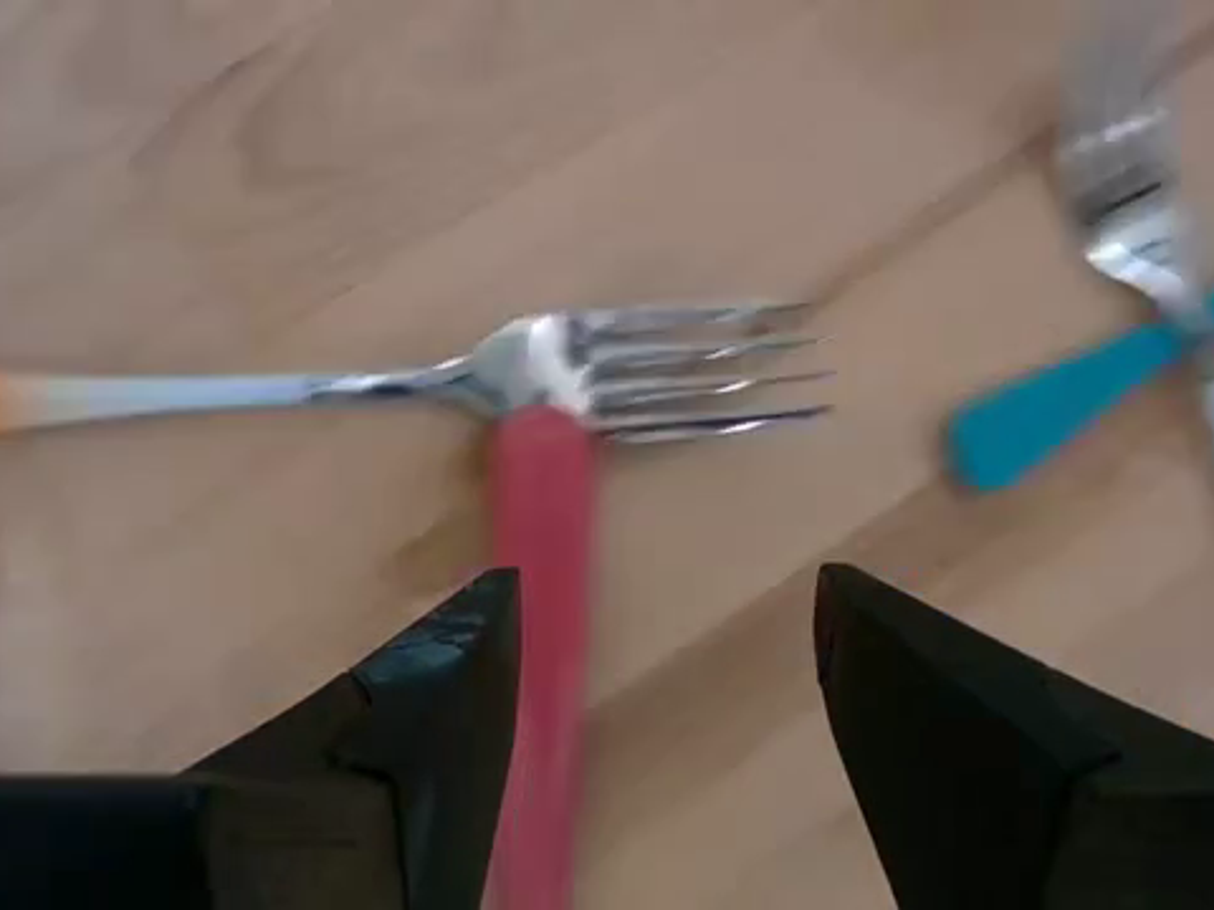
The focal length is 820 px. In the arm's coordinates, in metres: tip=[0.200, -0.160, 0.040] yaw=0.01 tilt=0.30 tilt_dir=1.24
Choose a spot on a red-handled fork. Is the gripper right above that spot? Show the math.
Red-handled fork: at (537, 544)
Going straight down, the gripper lands at: (601, 537)
Error right in the picture ~ -0.013 m
Error up in the picture ~ 0.000 m
Picture right, in the arm's axes = (cos(yaw), sin(yaw)) = (cos(0.01), sin(0.01)) = (1.000, 0.010)
Picture up, in the arm's axes = (-sin(yaw), cos(yaw)) = (-0.010, 1.000)
Move = error right * picture right + error up * picture up = -0.013 * (1.000, 0.010) + 0.000 * (-0.010, 1.000) = (-0.013, 0.000) m
Target = tip + move = (0.200, -0.160) + (-0.013, 0.000) = (0.187, -0.160) m
Distance to move = sqrt((-0.013)**2 + 0.000**2) = 0.013 m
Lined up (within 0.02 m)? 0.013 < 0.02, so yes
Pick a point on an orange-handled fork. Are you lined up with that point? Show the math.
Orange-handled fork: at (145, 400)
Going straight down, the gripper lands at: (601, 537)
Error right in the picture ~ -0.088 m
Error up in the picture ~ 0.029 m
Picture right, in the arm's axes = (cos(yaw), sin(yaw)) = (cos(0.01), sin(0.01)) = (1.000, 0.010)
Picture up, in the arm's axes = (-sin(yaw), cos(yaw)) = (-0.010, 1.000)
Move = error right * picture right + error up * picture up = -0.088 * (1.000, 0.010) + 0.029 * (-0.010, 1.000) = (-0.088, 0.028) m
Target = tip + move = (0.200, -0.160) + (-0.088, 0.028) = (0.112, -0.132) m
Distance to move = sqrt((-0.088)**2 + 0.028**2) = 0.092 m
Lined up (within 0.02 m)? 0.092 >= 0.02, so no
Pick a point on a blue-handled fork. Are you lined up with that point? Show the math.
Blue-handled fork: at (1103, 380)
Going straight down, the gripper lands at: (601, 537)
Error right in the picture ~ 0.110 m
Error up in the picture ~ 0.032 m
Picture right, in the arm's axes = (cos(yaw), sin(yaw)) = (cos(0.01), sin(0.01)) = (1.000, 0.010)
Picture up, in the arm's axes = (-sin(yaw), cos(yaw)) = (-0.010, 1.000)
Move = error right * picture right + error up * picture up = 0.110 * (1.000, 0.010) + 0.032 * (-0.010, 1.000) = (0.110, 0.033) m
Target = tip + move = (0.200, -0.160) + (0.110, 0.033) = (0.310, -0.127) m
Distance to move = sqrt(0.110**2 + 0.033**2) = 0.115 m
Lined up (within 0.02 m)? 0.115 >= 0.02, so no
